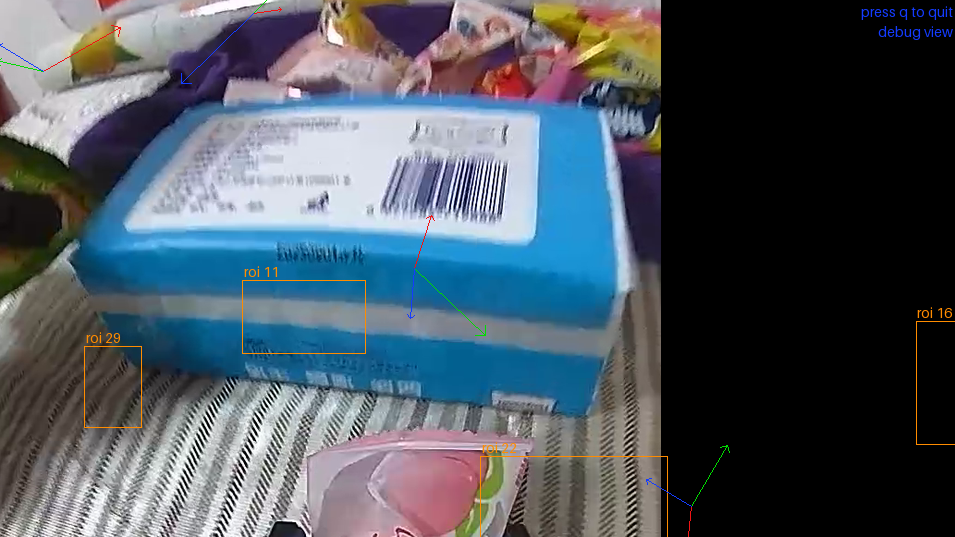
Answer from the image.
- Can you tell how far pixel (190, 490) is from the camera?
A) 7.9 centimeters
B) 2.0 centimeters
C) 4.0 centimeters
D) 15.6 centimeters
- D
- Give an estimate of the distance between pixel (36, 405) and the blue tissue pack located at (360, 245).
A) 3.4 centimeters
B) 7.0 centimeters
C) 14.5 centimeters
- C
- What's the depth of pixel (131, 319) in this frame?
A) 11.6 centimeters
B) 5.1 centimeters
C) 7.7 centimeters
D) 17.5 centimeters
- D
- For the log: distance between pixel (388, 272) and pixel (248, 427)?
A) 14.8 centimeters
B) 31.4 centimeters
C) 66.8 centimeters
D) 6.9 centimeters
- D
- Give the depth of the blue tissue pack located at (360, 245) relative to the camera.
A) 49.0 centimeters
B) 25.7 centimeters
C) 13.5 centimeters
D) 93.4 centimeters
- C
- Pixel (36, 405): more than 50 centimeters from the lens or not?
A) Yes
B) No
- B
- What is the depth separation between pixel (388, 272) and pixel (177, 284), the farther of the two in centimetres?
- 2.4 centimeters.
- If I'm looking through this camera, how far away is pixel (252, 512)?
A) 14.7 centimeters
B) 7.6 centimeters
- A
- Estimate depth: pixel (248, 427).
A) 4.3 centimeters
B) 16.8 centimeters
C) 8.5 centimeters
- B
